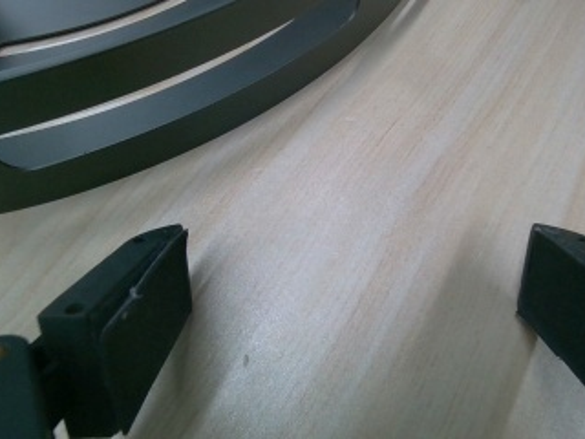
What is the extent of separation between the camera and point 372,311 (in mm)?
101

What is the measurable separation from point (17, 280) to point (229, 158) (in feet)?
0.215

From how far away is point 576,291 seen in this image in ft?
0.230

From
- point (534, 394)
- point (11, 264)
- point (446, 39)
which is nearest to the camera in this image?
point (534, 394)

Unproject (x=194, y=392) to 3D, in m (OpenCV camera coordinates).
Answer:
(-0.023, 0.041, 0.094)

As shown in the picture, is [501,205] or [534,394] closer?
[534,394]

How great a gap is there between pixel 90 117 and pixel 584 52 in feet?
0.581

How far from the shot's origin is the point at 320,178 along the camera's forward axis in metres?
0.120

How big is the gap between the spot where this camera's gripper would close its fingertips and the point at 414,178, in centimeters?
2.9

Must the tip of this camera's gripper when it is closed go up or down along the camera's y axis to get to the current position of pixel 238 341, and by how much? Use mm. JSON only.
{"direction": "down", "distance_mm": 23}

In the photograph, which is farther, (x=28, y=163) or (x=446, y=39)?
(x=446, y=39)

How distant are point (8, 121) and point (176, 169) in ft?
0.140

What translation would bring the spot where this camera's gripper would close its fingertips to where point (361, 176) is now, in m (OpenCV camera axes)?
(0.004, -0.021, 0.007)

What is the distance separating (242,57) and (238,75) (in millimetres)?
10

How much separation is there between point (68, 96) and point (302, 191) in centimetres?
6.3

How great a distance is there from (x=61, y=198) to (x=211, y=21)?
0.223 ft

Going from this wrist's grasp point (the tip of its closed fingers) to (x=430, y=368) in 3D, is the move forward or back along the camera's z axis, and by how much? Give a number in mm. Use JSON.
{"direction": "back", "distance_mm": 19}

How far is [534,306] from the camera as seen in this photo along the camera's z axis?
83mm

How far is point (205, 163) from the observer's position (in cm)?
12.4

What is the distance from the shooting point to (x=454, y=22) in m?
0.151

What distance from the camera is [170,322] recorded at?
8.1cm

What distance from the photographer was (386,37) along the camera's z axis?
0.148 meters

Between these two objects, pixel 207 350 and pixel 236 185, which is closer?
pixel 207 350

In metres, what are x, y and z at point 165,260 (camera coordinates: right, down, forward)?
(-0.024, 0.008, 0.078)

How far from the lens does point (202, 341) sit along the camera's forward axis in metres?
0.099

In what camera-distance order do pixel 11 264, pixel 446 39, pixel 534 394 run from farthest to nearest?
1. pixel 446 39
2. pixel 11 264
3. pixel 534 394

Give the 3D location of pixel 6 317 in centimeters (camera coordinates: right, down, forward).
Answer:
(-7.0, 2.4, 10.1)
